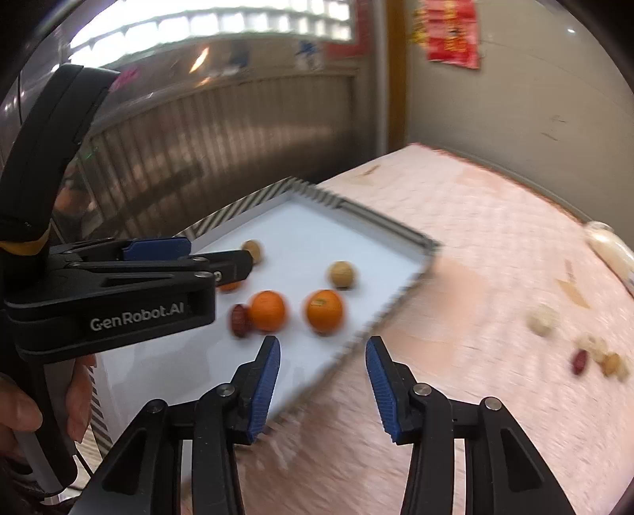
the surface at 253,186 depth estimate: 0.45 meters.
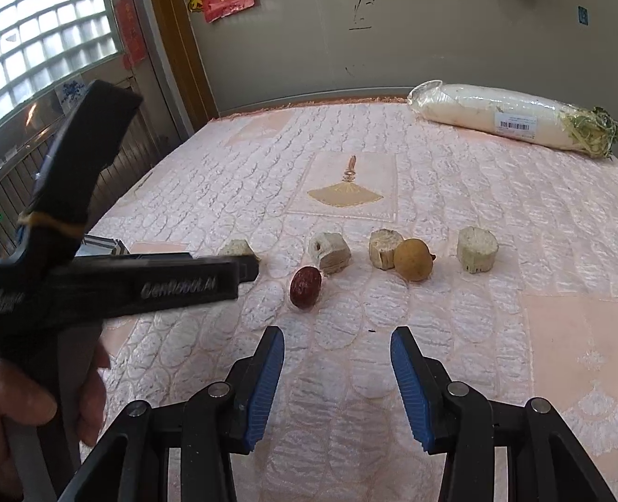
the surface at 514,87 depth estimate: 0.46 meters.
